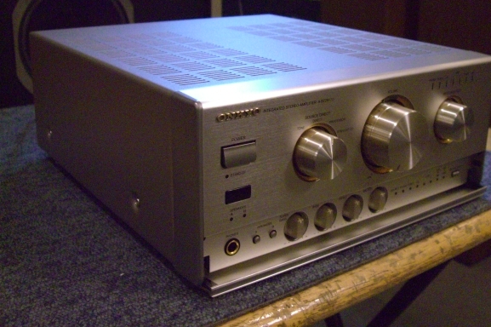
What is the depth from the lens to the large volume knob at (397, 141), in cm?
40.8
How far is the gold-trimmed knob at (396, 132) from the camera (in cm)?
40.8
